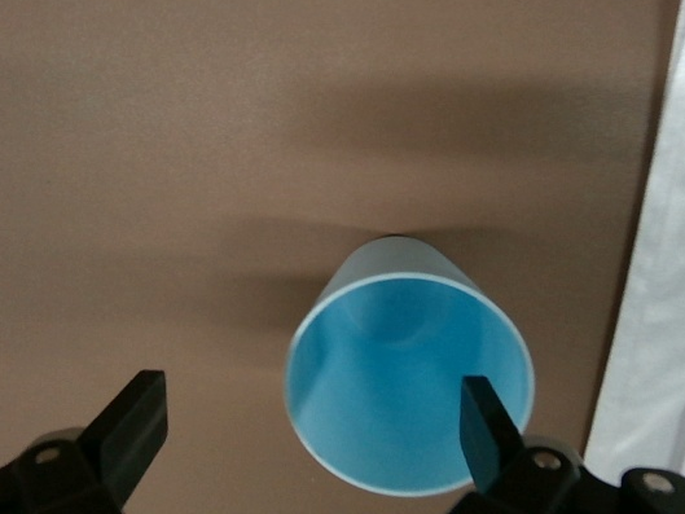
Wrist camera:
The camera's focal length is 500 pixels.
1. how should u move the fingers to reach the white fabric at (676, 403) (side, height, depth)
Give it in millimetres.
right 167 millimetres, down 36 millimetres and forward 69 millimetres
2. does the tool need to go right to center on the blue cup at (386, 346)
(yes/no)
yes
3. how far ahead along the gripper direction is the blue cup at (386, 346)
Give it in millimetres.
73 millimetres
